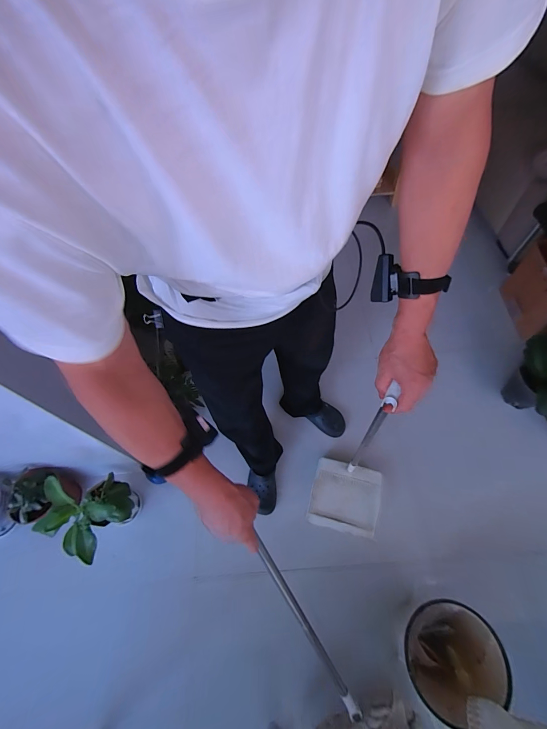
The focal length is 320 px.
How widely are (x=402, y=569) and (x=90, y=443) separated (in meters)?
1.221

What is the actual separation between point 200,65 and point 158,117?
0.033 m

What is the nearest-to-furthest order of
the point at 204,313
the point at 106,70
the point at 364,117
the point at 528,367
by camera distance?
the point at 106,70
the point at 364,117
the point at 204,313
the point at 528,367

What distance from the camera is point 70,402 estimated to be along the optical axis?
2.593 feet

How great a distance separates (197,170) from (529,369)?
140.3cm

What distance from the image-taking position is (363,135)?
25.1 cm

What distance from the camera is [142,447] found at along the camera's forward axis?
0.385m

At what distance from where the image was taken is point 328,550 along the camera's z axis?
117.2 centimetres

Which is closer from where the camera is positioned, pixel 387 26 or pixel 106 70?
pixel 106 70

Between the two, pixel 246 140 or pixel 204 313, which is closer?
pixel 246 140

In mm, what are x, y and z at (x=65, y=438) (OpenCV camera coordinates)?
(-789, 282, 1201)

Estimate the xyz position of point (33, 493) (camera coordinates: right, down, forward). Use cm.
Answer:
(-76.8, 41.4, 101.5)

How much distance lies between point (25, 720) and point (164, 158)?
177.5 centimetres

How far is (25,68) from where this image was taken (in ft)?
0.452

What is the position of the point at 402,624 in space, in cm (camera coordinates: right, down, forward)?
(39.8, 80.5, 98.0)

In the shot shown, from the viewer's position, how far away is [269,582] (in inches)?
46.12

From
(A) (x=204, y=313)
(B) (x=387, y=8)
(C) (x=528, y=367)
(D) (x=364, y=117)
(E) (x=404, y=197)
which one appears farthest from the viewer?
(C) (x=528, y=367)

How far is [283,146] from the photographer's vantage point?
22.0cm

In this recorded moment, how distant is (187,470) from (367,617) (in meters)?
0.981

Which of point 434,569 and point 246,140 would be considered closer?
point 246,140

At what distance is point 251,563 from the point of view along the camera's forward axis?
47.48 inches

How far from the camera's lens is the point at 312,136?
22.7 cm

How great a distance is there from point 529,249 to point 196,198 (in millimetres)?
1756
